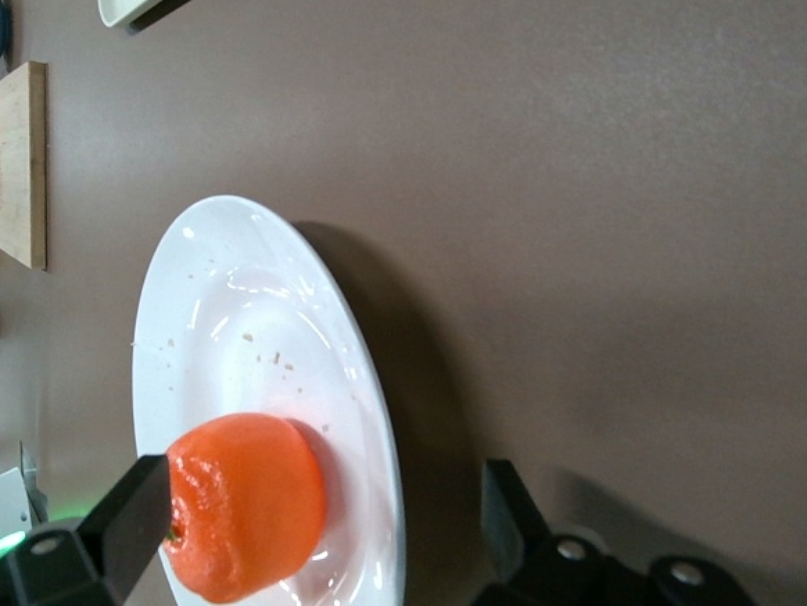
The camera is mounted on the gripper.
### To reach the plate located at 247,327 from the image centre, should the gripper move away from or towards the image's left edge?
towards

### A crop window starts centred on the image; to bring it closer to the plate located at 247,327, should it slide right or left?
left

